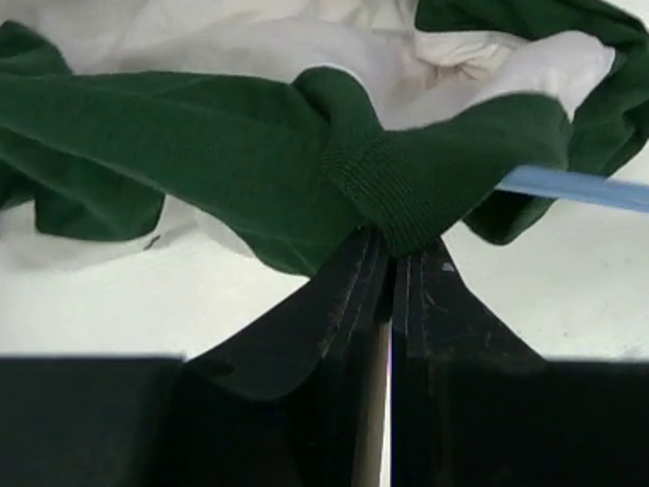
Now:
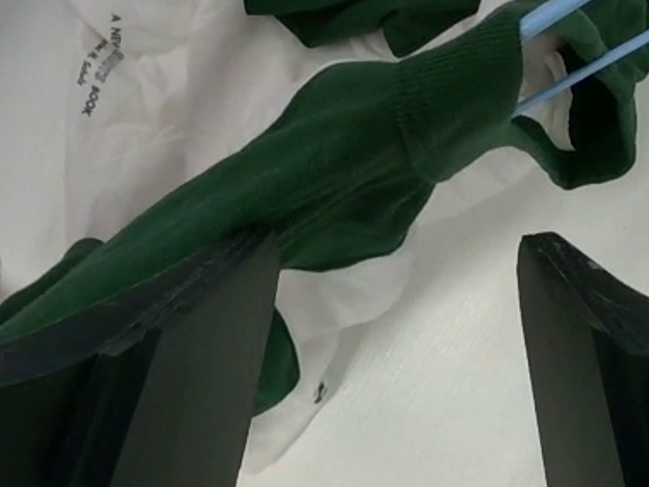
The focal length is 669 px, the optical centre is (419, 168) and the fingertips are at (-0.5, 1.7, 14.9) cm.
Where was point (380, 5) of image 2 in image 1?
out of view
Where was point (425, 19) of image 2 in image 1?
[457, 12]
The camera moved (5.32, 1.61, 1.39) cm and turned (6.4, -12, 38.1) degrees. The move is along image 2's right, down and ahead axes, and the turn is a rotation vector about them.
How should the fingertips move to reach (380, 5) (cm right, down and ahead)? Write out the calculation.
Match in image 1: out of view, so can't triangulate
Depth by eye ≈ 37.4 cm
Right of the camera = (x − centre x) × depth / focal length = (380 − 419) × 37.4 / 669 = -2.2 cm
Down from the camera = (y − centre y) × depth / focal length = (5 − 168) × 37.4 / 669 = -9.1 cm
Offset = (right, down, depth) − fingertips = (-2.2, -9.1, 37.4) − (-0.5, 1.7, 14.9) = (-1.7, -10.8, 22.5) cm
Between the fingers? no
